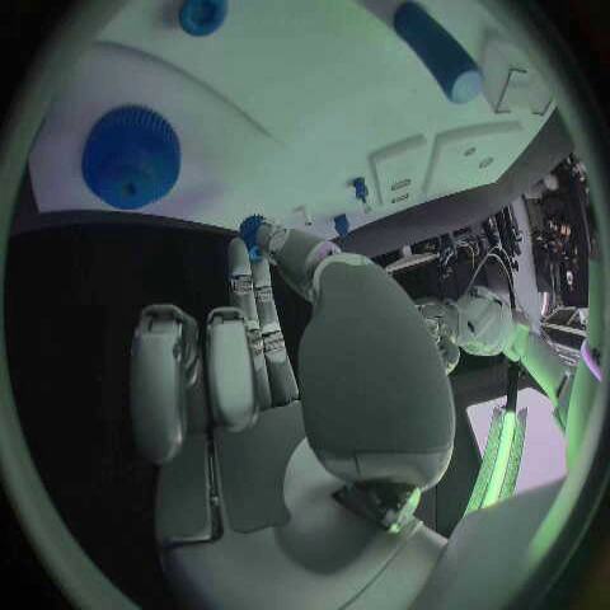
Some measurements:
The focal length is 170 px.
Query: Find which of the surface at column 365, row 191 and the surface at column 256, row 156 lies farther from the camera.
Result: surface at column 365, row 191
Query: Give me the depth of the surface at column 206, row 159. [inches] Number only.
Result: 3.4
Query: is the surface at column 225, row 201 closer than 7.4 inches to the camera
Result: Yes
Query: Estimate the real-world distance between the surface at column 365, row 191 and the surface at column 341, row 125. [inches] Number only.
Result: 3.1
Query: At what distance from the camera does the surface at column 300, row 197 appear (inches)? Number only.
Result: 6.5
